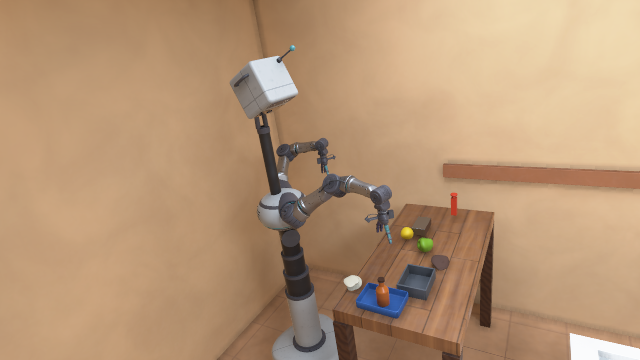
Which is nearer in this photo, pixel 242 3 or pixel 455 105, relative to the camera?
pixel 455 105

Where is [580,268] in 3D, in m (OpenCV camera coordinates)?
(1.466, 0.498, 2.109)

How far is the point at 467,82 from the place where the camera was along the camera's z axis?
202.2cm

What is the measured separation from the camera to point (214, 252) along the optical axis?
2.315 metres

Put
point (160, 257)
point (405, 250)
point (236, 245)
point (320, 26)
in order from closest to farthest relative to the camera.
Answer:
point (405, 250), point (160, 257), point (320, 26), point (236, 245)

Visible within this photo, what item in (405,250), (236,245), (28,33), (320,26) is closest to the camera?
(28,33)

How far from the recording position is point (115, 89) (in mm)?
1714

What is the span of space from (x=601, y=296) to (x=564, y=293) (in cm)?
17.5

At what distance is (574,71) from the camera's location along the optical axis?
1.776 meters

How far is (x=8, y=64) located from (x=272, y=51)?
1.499m

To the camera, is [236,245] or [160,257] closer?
[160,257]

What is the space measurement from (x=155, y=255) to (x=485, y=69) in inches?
77.77

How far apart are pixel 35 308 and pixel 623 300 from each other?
2.865 meters

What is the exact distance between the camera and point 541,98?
188.4 centimetres

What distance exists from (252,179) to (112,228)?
100.1 centimetres

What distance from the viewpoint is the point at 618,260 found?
6.556 ft

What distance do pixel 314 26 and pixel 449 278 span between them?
1.659 metres

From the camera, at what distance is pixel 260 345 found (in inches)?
96.44

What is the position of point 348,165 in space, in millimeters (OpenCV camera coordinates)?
(198, -101, 2598)

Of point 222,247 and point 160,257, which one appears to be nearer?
point 160,257

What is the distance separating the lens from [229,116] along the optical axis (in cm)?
235.1

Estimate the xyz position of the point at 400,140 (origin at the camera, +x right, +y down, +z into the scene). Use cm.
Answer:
(50.2, -24.7, 233.9)

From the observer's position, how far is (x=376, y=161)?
2.479 metres
